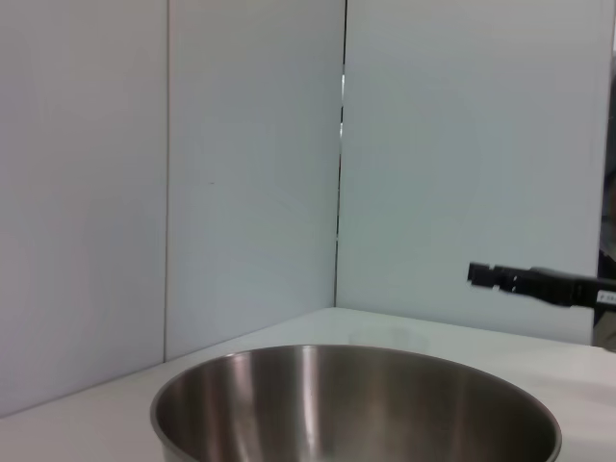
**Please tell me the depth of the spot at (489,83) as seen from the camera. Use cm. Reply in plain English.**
The spot at (489,83) lies at roughly 85.6 centimeters from the camera.

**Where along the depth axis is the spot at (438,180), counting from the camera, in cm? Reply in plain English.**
In camera coordinates, the spot at (438,180) has a depth of 90.3 centimeters.

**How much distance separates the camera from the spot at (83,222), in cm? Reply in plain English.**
In this image, the depth of the spot at (83,222) is roughly 56.3 centimeters.

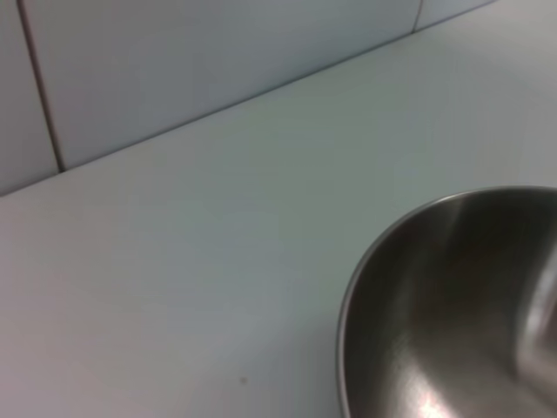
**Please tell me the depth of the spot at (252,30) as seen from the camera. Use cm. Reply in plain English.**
The spot at (252,30) lies at roughly 41.1 centimeters from the camera.

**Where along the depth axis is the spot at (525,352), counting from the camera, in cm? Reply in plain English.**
In camera coordinates, the spot at (525,352) has a depth of 28.8 centimeters.

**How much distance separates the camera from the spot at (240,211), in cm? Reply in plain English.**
In this image, the depth of the spot at (240,211) is roughly 36.1 centimeters.

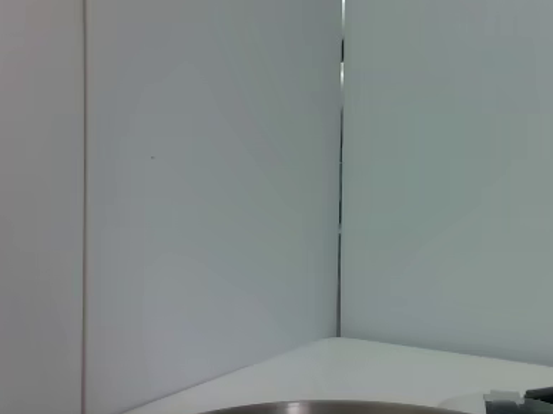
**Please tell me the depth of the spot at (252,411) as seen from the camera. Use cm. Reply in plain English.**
The spot at (252,411) lies at roughly 41.9 centimeters from the camera.

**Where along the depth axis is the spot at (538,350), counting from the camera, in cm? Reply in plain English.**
In camera coordinates, the spot at (538,350) has a depth of 88.2 centimeters.

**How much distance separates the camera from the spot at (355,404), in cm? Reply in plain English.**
In this image, the depth of the spot at (355,404) is roughly 42.7 centimeters.

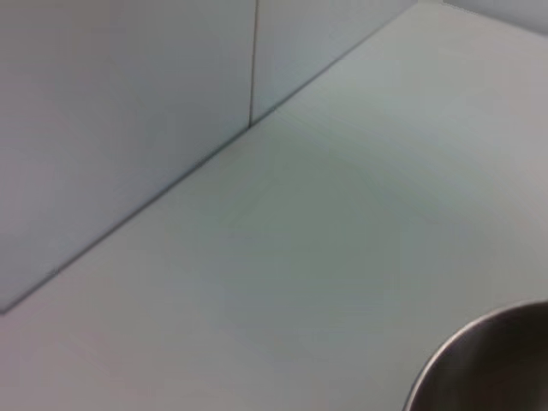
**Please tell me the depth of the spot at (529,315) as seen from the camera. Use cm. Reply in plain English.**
The spot at (529,315) lies at roughly 24.4 centimeters from the camera.

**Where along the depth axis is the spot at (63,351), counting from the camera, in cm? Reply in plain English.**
In camera coordinates, the spot at (63,351) has a depth of 30.8 centimeters.

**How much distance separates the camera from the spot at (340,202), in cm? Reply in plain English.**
In this image, the depth of the spot at (340,202) is roughly 40.9 centimeters.

